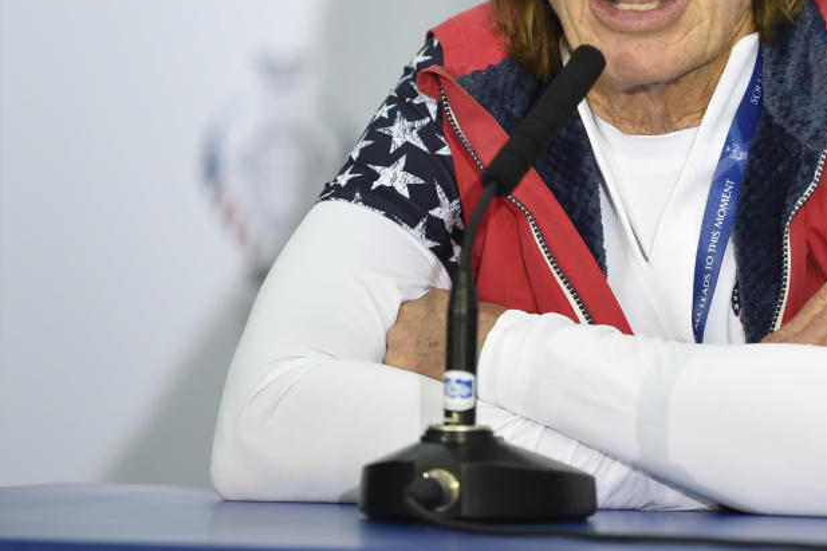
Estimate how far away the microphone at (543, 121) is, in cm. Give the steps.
Edge pixels: (596, 49), (490, 194)
Real size across the line of sight ≈ 9.2 cm
Size in the image = √((596 - 490)² + (194 - 49)²) = 180 px
Focal length ≈ 7890 px
Distance from the camera = focal length · real size / size in the image = 7890 · 9.2 / 180 = 403.3 cm
